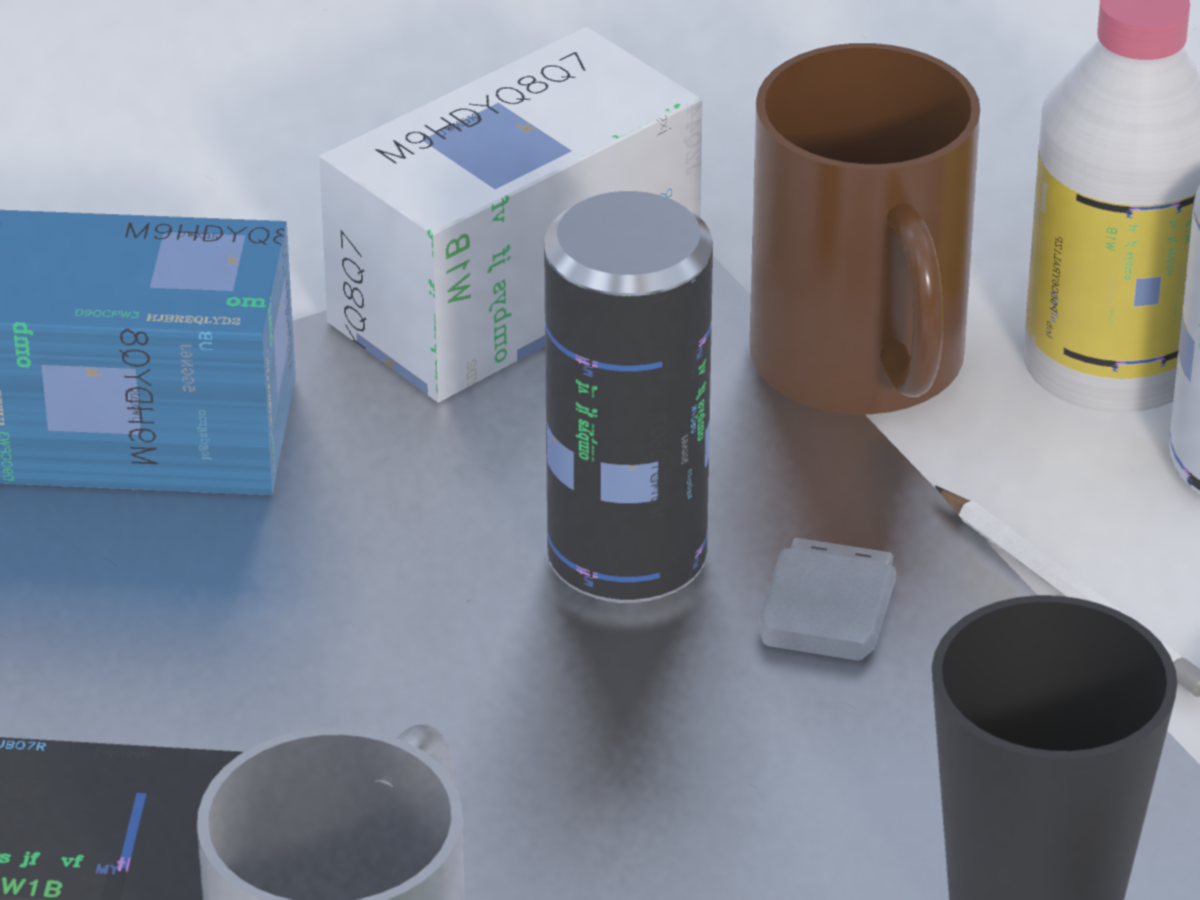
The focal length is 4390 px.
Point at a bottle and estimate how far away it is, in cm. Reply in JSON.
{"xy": [1115, 213], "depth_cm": 147.3}
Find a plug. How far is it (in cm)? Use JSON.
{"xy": [827, 599], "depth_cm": 143.0}
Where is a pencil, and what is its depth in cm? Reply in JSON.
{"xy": [1050, 571], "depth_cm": 144.3}
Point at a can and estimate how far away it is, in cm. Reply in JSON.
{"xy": [627, 395], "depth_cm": 138.2}
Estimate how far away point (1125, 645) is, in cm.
128.3
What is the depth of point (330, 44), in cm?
170.5
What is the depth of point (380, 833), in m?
1.27
